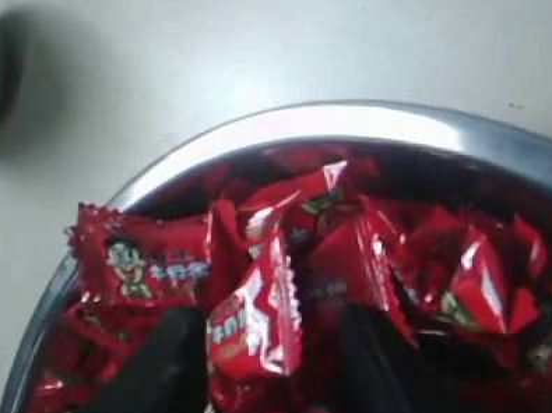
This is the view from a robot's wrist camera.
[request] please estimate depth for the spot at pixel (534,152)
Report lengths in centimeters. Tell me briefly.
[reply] The z-distance from the camera to the spot at pixel (534,152) is 10.6 centimeters.
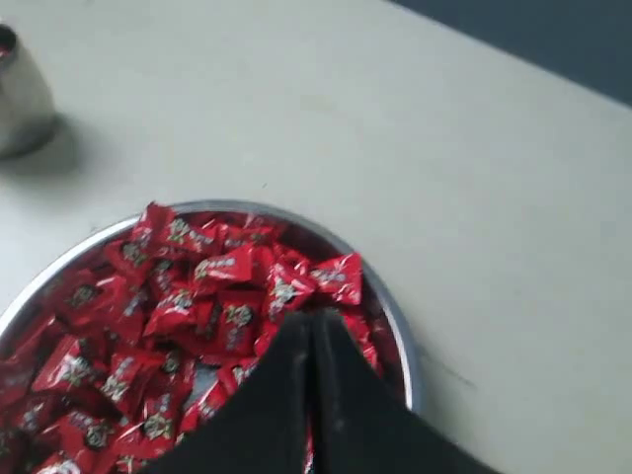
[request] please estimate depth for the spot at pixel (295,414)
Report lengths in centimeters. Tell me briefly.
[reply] The z-distance from the camera to the spot at pixel (295,414) is 7.4 centimeters.
